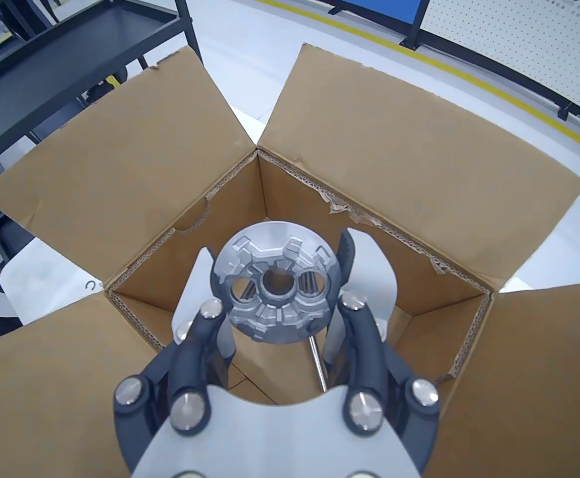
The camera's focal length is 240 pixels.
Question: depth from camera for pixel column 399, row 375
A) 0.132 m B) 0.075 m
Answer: B

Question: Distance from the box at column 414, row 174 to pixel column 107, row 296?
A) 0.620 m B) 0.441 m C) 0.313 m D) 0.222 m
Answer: C

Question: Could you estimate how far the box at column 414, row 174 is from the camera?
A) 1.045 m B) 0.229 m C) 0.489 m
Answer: B

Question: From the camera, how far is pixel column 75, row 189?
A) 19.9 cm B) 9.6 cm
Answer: A

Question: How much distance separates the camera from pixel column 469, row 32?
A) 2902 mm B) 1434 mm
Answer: B

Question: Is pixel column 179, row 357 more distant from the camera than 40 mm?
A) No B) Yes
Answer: B

